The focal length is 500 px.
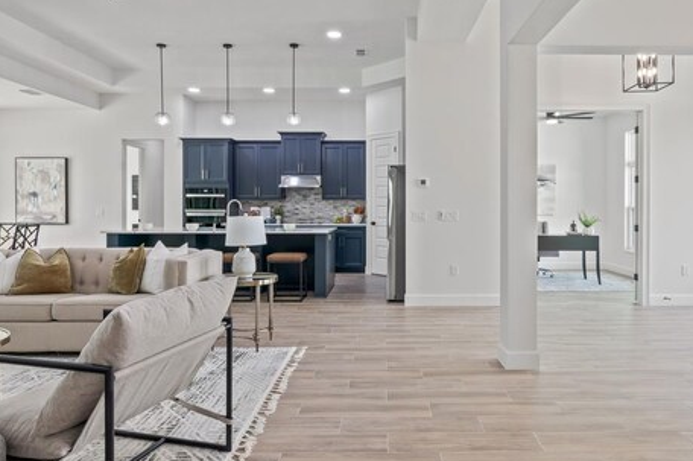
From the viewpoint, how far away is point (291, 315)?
556 cm

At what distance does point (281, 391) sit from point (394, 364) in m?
0.92

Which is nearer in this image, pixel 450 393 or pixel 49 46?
pixel 450 393

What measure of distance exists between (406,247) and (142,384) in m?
4.24

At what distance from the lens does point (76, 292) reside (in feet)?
15.0

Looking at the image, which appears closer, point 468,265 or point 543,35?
point 543,35

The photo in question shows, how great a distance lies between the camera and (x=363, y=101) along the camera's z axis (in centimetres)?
932

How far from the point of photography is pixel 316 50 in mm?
7267

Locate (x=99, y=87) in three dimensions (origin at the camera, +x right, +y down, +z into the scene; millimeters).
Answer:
(-4052, -2375, 8494)

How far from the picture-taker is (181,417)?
2905 millimetres

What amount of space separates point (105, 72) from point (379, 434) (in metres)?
7.73

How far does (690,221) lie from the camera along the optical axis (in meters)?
5.55

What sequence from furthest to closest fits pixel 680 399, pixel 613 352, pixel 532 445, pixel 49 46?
pixel 49 46
pixel 613 352
pixel 680 399
pixel 532 445

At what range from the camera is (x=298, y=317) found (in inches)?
215

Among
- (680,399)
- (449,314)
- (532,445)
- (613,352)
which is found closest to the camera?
(532,445)

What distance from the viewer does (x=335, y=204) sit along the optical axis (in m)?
9.58

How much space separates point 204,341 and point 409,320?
10.5ft

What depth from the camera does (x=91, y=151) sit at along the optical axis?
355 inches

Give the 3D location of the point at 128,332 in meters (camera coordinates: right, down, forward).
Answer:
(-0.74, 0.34, 1.78)

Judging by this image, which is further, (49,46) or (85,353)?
(49,46)

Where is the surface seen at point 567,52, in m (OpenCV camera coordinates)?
(1.69, -1.36, 3.63)

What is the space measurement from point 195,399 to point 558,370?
2491mm

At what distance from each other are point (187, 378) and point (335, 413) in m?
0.92
